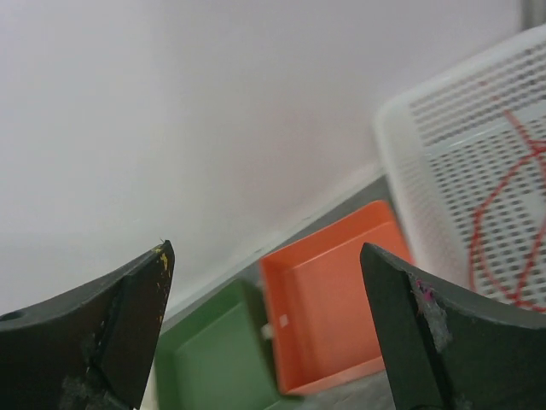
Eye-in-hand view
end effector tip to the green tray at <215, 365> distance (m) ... 0.448
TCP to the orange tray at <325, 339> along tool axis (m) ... 0.072
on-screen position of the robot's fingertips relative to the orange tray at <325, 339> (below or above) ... above
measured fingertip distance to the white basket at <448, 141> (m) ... 0.430
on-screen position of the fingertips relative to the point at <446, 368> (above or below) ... above
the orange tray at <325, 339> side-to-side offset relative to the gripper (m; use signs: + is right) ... +0.075
